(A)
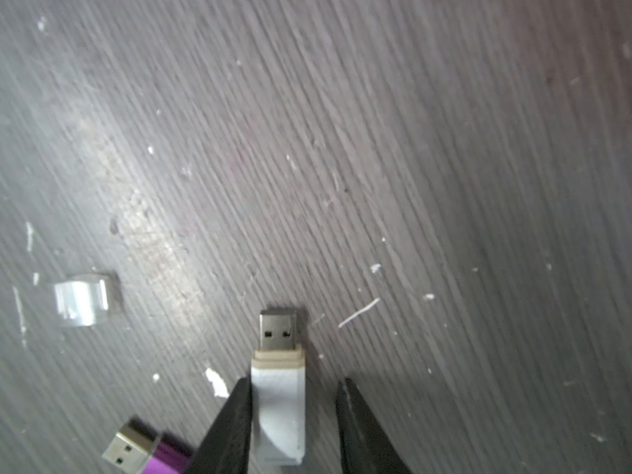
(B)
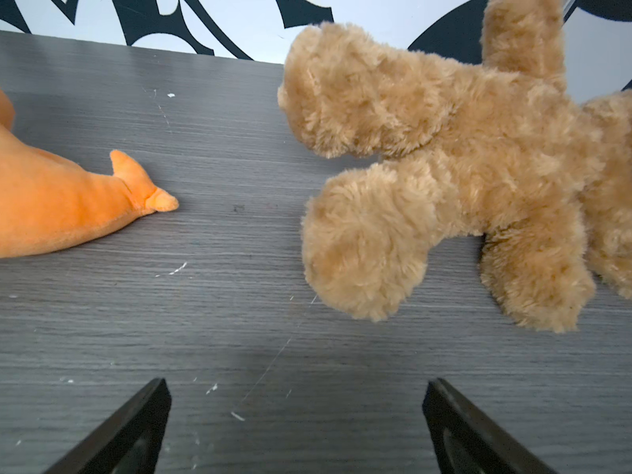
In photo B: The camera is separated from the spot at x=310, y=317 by sixteen centimetres.
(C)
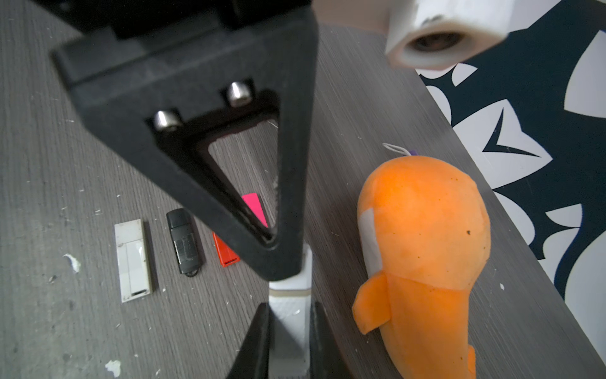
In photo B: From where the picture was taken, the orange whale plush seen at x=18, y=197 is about thirteen centimetres away.
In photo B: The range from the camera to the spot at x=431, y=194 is thirteen centimetres.
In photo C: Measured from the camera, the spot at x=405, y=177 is eighteen centimetres away.
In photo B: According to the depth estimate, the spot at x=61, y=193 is fourteen centimetres from the camera.
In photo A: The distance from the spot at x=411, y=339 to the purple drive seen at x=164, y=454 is ten centimetres.
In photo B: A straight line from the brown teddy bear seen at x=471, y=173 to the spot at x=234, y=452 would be eighteen centimetres long.
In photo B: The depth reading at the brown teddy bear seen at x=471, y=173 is sixteen centimetres.
